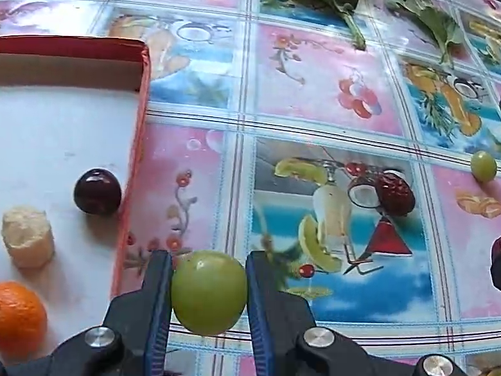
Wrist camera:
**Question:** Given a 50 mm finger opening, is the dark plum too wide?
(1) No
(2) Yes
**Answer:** 1

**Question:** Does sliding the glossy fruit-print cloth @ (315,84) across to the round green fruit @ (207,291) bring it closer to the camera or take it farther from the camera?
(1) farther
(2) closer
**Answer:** 2

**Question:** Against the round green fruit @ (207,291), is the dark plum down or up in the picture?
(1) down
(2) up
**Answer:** 2

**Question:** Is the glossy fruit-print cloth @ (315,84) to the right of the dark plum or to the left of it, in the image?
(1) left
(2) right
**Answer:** 2

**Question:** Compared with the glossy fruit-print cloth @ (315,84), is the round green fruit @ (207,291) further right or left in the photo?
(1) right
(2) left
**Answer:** 2

